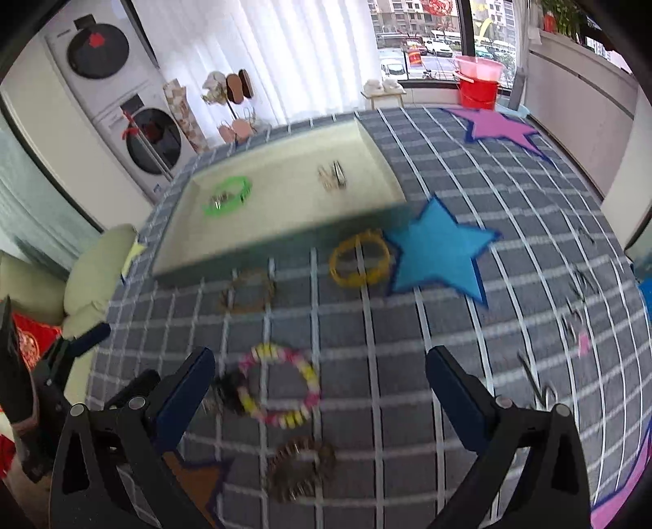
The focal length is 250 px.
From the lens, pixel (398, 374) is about 16.4 cm away.
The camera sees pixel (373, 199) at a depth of 25.7 cm.
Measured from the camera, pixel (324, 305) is 20.8 cm away.
